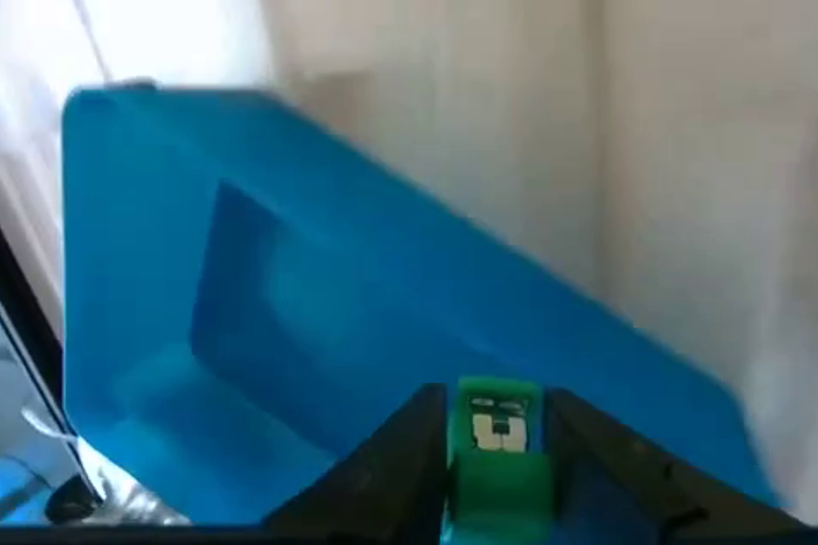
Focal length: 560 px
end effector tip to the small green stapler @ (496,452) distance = 0.016 m
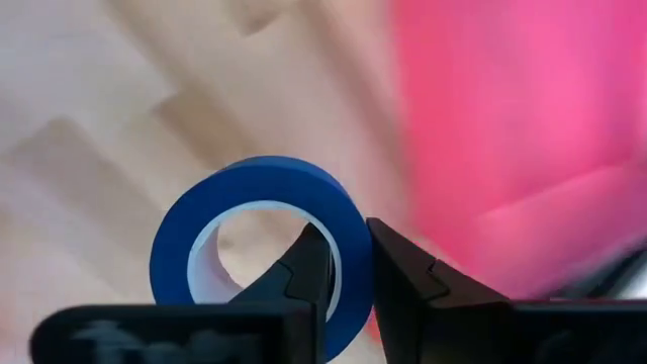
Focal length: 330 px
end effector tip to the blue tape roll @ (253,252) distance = 0.092 m
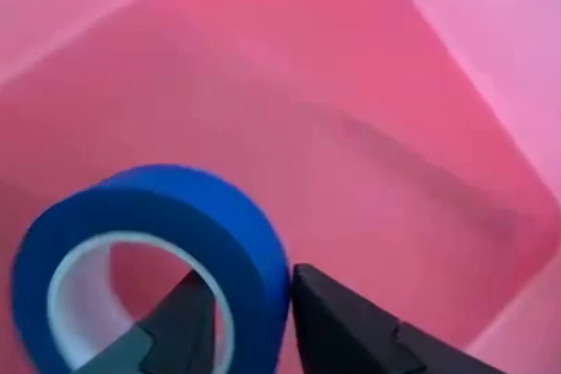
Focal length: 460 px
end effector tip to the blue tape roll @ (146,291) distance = 0.048 m
